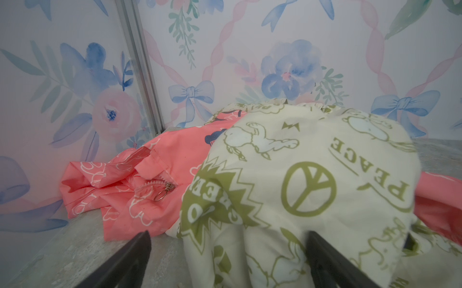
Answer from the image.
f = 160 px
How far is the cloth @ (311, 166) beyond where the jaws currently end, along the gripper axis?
Around 1.0 cm to go.
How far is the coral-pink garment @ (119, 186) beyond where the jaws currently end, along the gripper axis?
Around 16.7 cm to go.
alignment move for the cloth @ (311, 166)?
Shift 4.6 cm right and 4.1 cm up.
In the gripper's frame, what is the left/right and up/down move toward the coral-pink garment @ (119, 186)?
Shift 18.8 cm left and 9.8 cm down.
